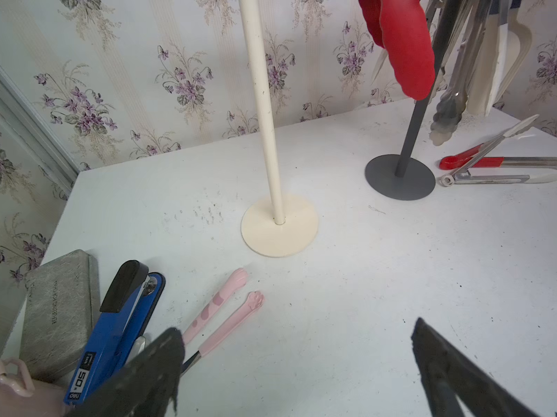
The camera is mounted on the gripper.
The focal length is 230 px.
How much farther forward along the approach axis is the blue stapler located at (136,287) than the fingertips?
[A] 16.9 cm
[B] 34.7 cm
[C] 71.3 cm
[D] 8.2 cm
[A] 16.9 cm
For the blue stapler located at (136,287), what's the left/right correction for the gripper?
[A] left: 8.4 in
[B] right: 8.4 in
[A] left: 8.4 in
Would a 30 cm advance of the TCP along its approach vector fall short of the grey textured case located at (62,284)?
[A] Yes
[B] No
[B] No
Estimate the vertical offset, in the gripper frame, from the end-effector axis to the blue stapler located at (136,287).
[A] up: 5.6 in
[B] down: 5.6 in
[B] down: 5.6 in
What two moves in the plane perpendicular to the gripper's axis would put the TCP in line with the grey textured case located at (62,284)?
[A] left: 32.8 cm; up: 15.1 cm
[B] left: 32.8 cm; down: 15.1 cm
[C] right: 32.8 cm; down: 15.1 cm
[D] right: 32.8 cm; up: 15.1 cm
[B] left: 32.8 cm; down: 15.1 cm
